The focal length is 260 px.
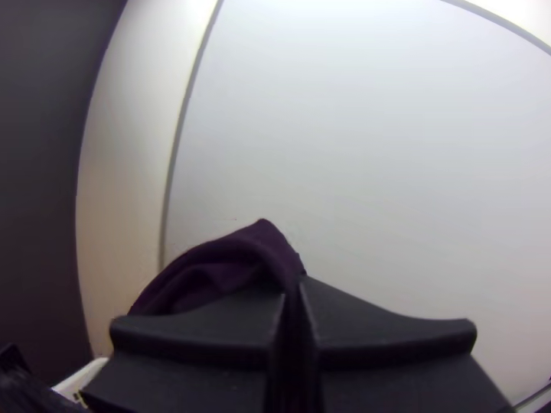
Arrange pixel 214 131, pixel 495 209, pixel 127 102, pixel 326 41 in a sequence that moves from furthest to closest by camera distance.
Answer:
pixel 127 102 → pixel 214 131 → pixel 326 41 → pixel 495 209

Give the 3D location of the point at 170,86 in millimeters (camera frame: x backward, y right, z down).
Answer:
(-734, -340, -383)

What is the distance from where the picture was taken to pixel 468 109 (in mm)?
482

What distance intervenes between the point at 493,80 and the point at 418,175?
35.8 cm

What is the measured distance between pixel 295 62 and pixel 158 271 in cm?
76.3

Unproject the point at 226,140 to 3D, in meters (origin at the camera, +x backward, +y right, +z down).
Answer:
(-0.684, -0.131, -0.177)

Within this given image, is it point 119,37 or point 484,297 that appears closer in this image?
point 484,297

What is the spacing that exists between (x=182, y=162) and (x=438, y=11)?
861mm

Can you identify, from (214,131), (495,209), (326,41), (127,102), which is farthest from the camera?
(127,102)

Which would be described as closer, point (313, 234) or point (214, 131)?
point (313, 234)

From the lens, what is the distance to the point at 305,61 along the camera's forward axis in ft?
1.963

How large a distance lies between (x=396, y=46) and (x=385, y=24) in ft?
0.239

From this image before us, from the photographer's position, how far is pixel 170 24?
0.726 m

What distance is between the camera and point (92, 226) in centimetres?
93.0

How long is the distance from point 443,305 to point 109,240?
1.150m

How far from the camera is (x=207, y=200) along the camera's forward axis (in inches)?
28.25

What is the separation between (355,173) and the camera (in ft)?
1.926

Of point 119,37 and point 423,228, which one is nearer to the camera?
point 423,228

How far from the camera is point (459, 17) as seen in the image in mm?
450

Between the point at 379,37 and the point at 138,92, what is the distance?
2.584 feet

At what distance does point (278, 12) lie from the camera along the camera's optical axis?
606 millimetres

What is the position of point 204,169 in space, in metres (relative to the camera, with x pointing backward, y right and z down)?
(-0.712, -0.197, -0.103)

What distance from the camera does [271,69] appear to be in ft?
2.062
